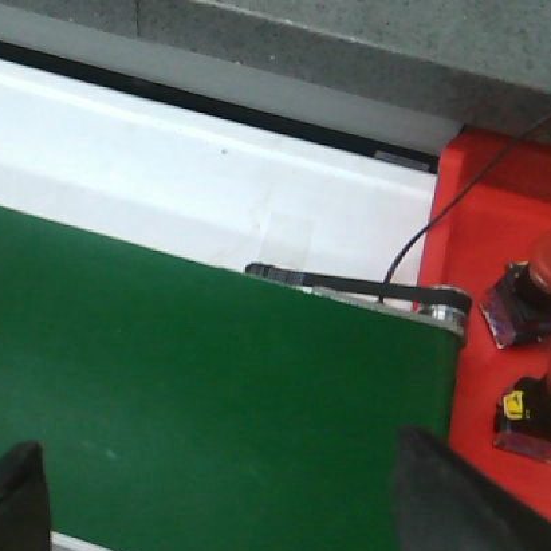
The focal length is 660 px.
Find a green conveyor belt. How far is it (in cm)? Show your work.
Position in the image: (215, 412)
Edges: (63, 531), (142, 248)
Apparent size = √((142 - 63)² + (531 - 248)²) = 294 px
Real size ≈ 14.1 cm
Distance = focal length × real size / apparent size = 660 × 14.1 / 294 = 31.7 cm
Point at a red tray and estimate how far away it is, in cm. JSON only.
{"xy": [546, 188], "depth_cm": 44.4}
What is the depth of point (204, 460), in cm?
29.1
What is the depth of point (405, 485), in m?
0.11
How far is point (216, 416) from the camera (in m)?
0.30
